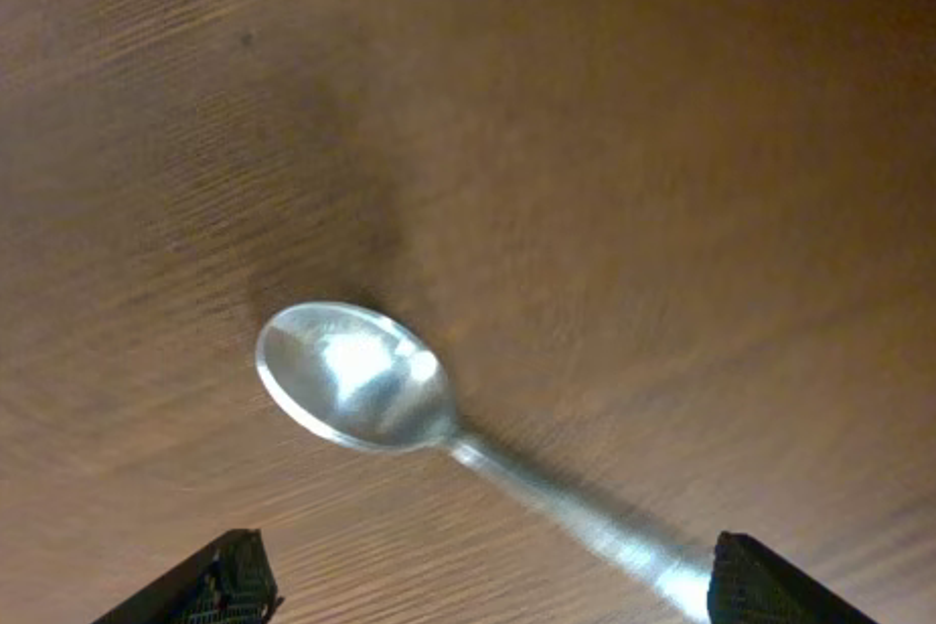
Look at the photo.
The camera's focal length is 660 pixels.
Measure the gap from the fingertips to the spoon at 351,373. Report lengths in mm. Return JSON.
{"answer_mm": 132}
